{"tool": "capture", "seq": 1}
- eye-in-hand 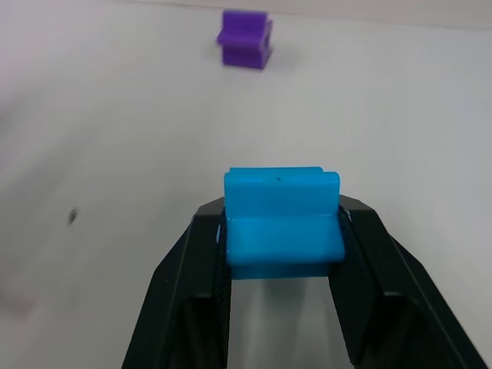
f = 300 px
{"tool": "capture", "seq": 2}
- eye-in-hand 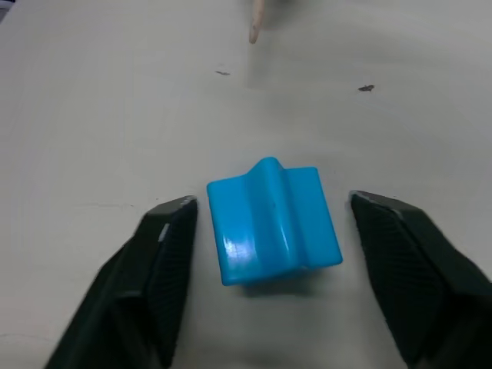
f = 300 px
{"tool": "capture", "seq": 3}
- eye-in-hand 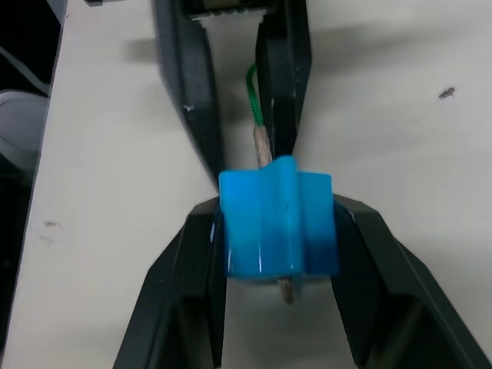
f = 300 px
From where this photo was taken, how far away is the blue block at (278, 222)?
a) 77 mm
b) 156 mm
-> a
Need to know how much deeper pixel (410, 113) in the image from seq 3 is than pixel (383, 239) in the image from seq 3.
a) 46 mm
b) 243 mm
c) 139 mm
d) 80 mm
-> a
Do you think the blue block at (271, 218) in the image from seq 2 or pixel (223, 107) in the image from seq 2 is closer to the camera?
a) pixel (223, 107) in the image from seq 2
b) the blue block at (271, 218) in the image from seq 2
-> b
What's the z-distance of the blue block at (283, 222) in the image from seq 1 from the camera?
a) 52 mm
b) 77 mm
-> b
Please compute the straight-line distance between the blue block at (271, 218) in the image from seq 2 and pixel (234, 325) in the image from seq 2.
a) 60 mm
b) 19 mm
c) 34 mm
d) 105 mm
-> c
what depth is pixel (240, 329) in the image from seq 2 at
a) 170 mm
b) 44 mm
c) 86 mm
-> c
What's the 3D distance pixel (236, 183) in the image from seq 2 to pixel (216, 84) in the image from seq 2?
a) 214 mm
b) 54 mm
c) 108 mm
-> b
